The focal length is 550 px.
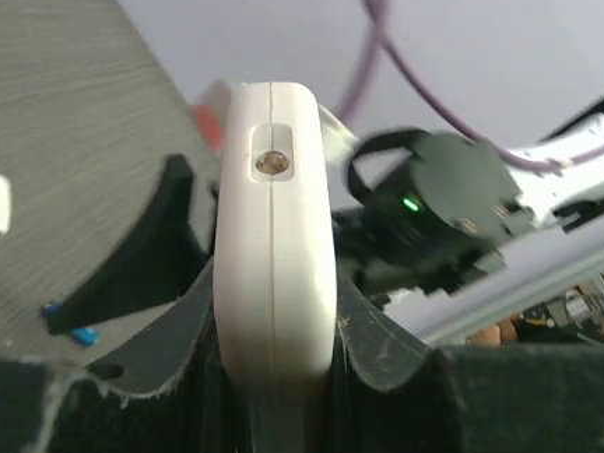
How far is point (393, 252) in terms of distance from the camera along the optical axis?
0.280 meters

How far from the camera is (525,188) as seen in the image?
1.247 feet

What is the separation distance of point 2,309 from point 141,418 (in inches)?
13.41

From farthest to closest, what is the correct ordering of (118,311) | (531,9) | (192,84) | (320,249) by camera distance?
(192,84), (531,9), (118,311), (320,249)

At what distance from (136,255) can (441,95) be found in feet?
2.018

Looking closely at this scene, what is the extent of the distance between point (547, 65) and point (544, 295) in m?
0.342

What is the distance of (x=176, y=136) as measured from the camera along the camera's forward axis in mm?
704

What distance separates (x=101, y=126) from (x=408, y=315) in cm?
56.3

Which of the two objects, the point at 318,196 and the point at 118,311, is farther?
the point at 118,311

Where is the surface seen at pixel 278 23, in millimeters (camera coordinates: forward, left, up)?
(777, 34, 294)

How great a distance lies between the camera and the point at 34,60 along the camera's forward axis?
0.504 metres

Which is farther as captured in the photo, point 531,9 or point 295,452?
point 531,9

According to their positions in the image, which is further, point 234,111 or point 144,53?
point 144,53

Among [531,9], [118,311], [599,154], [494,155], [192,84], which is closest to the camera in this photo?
[494,155]

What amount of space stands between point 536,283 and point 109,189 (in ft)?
2.117

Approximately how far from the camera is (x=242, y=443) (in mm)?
95

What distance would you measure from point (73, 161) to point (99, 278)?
233mm

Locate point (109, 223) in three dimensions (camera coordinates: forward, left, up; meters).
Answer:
(0.484, 0.171, 0.003)

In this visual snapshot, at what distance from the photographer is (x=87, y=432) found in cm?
3.9

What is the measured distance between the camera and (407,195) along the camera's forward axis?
25.5cm

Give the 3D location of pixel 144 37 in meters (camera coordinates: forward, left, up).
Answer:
(0.801, 0.236, 0.284)

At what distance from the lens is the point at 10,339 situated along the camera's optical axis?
0.336 metres

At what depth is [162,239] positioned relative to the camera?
0.932ft
